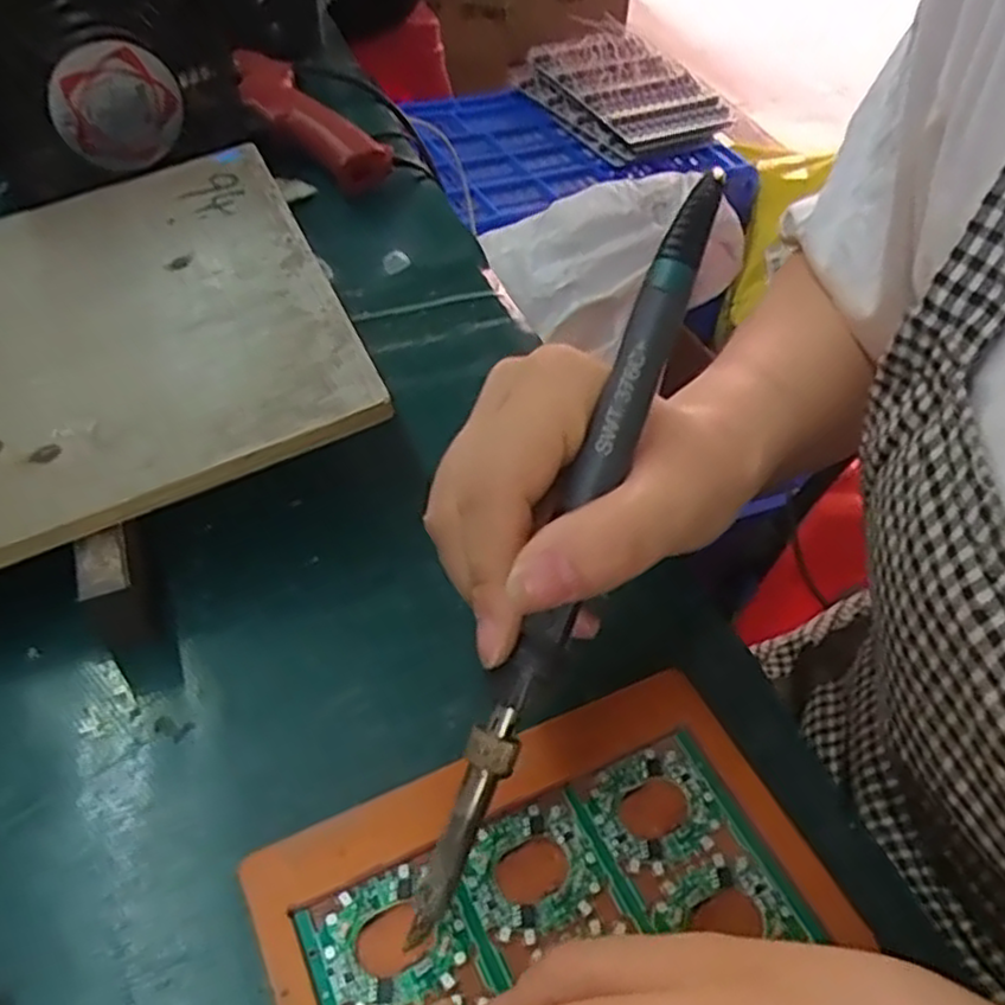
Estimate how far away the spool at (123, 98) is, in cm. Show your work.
Opposite edges: (47, 105), (184, 105)
Real span ≈ 6.7 cm
Apparent span = 184 − 47 = 137 px
Focal length ≈ 830 px
Distance from the camera = focal length × real span ÷ apparent span = 830 × 6.7 ÷ 137 = 40.6 cm
